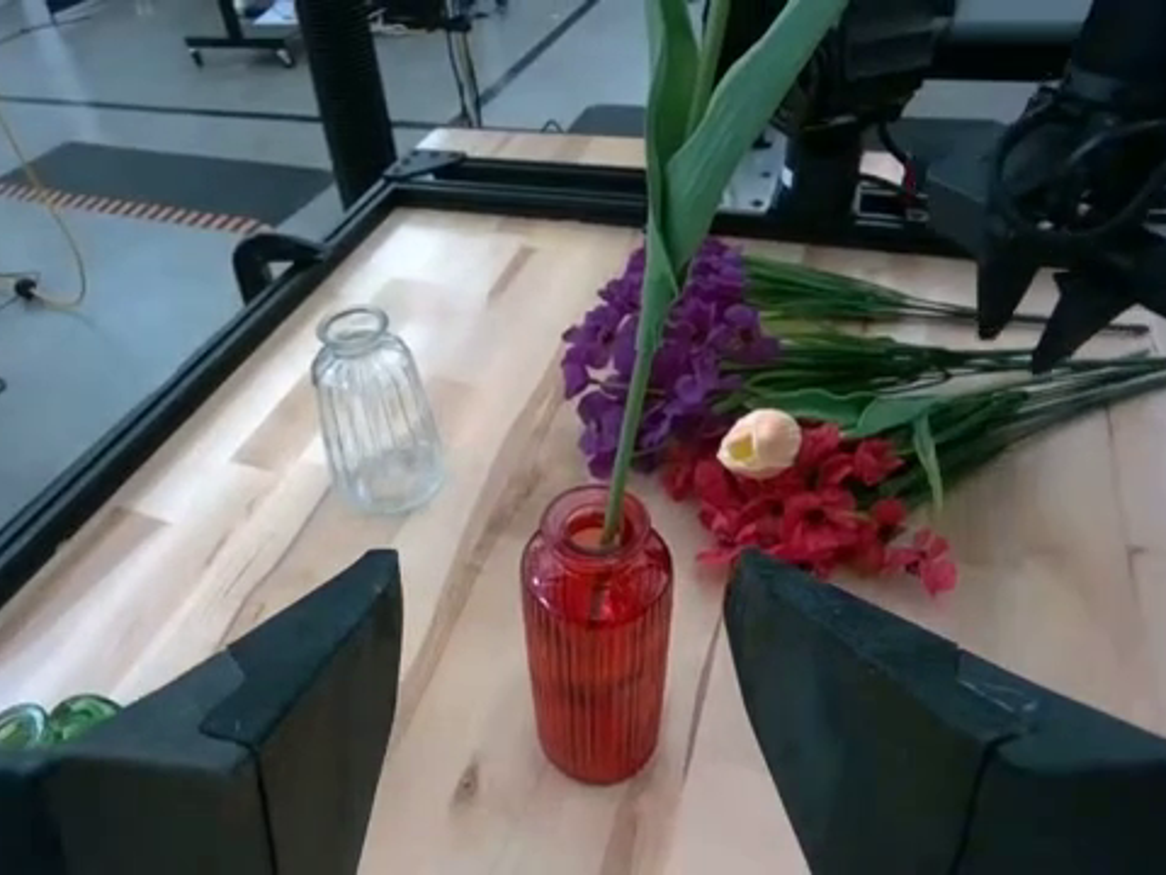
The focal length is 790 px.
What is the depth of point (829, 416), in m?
0.394
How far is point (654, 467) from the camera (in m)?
0.444
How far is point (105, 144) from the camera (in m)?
3.330
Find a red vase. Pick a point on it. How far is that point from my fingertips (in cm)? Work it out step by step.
Where the fingertips would meet: at (568, 582), depth ≈ 11.0 cm
Red vase: at (593, 591), depth ≈ 24.8 cm
Forward = object depth − fingertip depth = 24.8 − 11.0 = 13.8 cm
Right of the fingertips ≈ 2.1 cm
Down from the fingertips ≈ 2.7 cm
Total distance = √(forward² + right² + down²) = √(13.8² + 2.1² + 2.7²) = 14.2 cm
